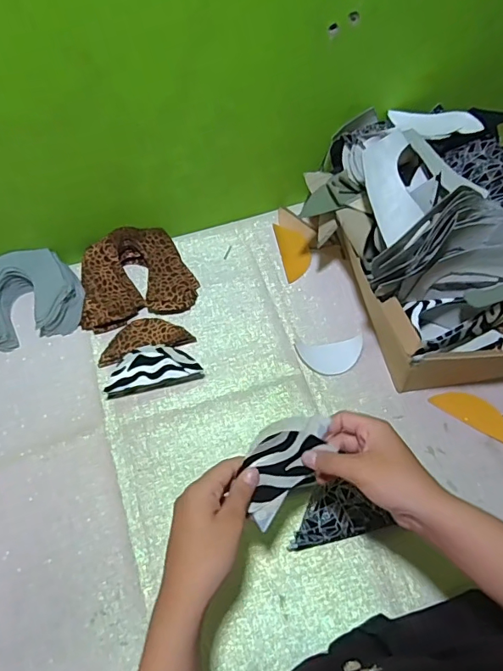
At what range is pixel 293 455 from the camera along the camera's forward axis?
43.3 centimetres

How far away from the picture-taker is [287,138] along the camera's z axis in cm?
64.6

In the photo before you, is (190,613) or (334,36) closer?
(190,613)

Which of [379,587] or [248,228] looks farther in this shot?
[248,228]

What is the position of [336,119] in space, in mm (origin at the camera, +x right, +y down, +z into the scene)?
(112, -286, 639)

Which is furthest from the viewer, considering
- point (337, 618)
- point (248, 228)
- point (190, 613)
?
point (248, 228)

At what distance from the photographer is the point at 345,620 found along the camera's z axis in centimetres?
50.5

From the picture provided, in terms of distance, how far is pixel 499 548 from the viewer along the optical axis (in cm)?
35.2

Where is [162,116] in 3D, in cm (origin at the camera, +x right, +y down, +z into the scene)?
(-10.6, -26.1, 57.8)

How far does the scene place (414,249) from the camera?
0.52m

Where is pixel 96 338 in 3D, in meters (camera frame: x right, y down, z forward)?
(-0.216, 0.005, 0.673)

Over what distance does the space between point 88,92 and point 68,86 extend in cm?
2.1

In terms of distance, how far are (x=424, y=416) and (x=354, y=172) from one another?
32.2 centimetres

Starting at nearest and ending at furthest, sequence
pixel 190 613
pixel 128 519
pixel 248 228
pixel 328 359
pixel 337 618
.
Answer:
pixel 190 613
pixel 337 618
pixel 128 519
pixel 328 359
pixel 248 228

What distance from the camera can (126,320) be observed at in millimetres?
681

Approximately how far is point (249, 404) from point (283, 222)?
0.966ft

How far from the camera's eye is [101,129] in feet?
1.86

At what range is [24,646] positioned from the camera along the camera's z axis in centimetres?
50.4

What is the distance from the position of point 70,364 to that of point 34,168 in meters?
0.25

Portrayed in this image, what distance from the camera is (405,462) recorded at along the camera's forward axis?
39.5 cm

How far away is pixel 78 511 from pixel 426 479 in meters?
0.40

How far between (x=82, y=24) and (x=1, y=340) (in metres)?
0.39

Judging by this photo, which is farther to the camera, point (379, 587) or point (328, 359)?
point (328, 359)
